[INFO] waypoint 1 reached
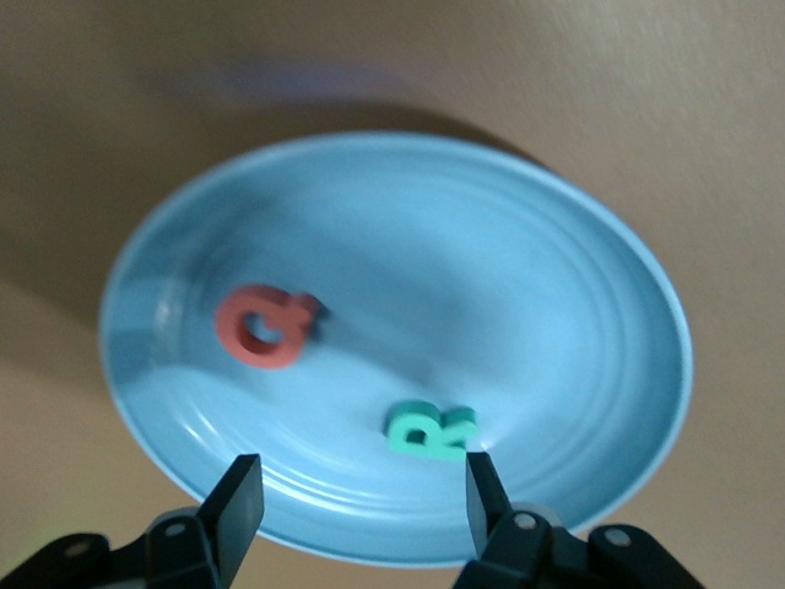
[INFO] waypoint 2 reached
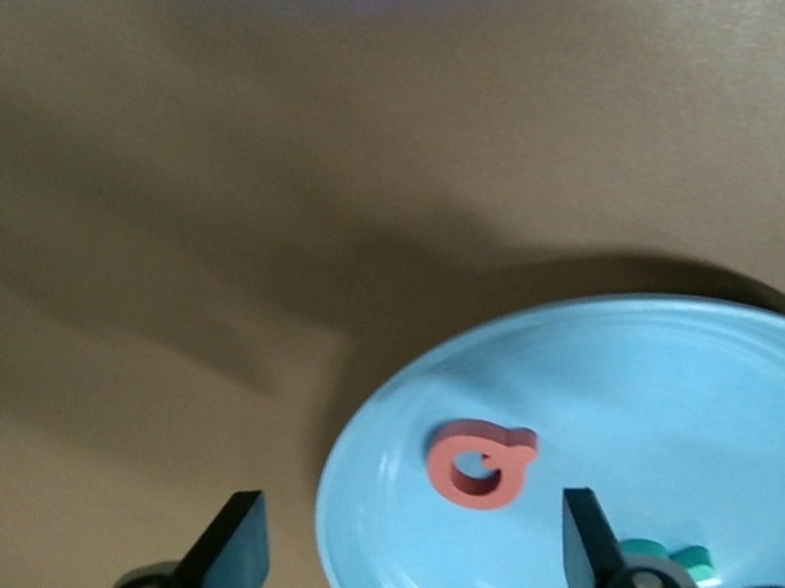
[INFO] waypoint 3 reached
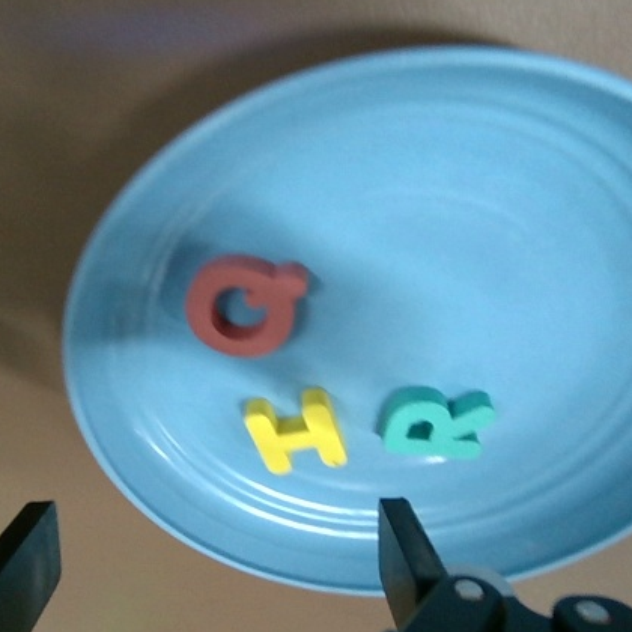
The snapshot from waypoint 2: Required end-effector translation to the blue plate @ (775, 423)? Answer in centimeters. right 10.8 centimeters, up 1.3 centimeters, forward 2.5 centimeters
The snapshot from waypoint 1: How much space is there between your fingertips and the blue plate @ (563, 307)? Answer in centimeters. about 8.7 centimeters
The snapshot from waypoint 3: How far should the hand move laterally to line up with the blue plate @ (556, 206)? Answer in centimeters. right 9.0 centimeters
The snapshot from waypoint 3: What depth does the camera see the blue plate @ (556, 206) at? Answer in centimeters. about 15.4 centimeters
